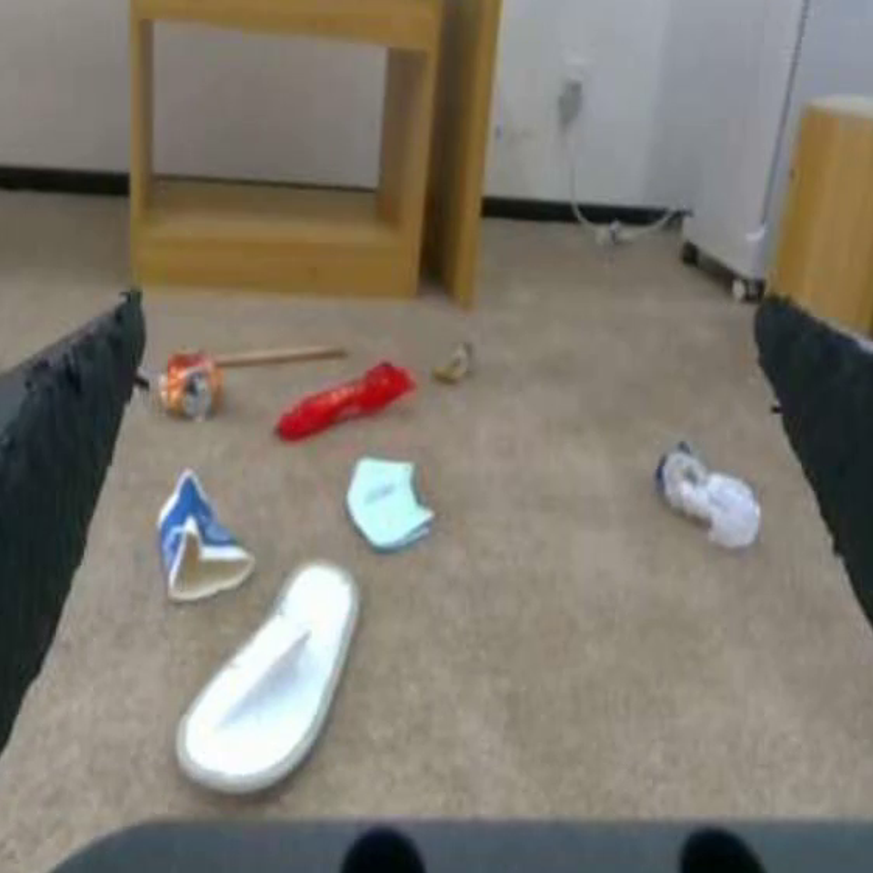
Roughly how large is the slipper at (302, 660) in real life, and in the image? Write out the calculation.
Physical span ≈ 22.9 cm
Edge pixels: (205, 785), (356, 592)
Span in pixels = √((356 - 205)² + (785 - 592)²) = 245 px
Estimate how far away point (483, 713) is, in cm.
70.6
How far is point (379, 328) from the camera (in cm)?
143.7
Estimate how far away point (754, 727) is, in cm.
73.0
